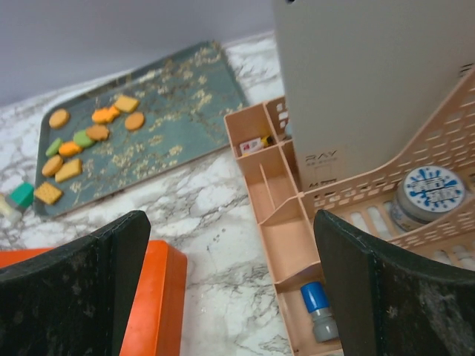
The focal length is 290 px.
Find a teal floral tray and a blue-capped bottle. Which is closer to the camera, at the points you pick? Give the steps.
Teal floral tray: pixel (178, 96), depth ≈ 60.7 cm
Blue-capped bottle: pixel (315, 297), depth ≈ 34.6 cm
Depths: 34.6 < 60.7
Answer: blue-capped bottle
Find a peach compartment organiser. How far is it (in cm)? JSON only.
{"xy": [286, 222], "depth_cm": 39.8}
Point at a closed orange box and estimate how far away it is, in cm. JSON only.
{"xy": [159, 297], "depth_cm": 35.2}
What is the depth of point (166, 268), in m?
0.371
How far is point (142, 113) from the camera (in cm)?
59.8
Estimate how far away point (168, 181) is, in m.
0.516
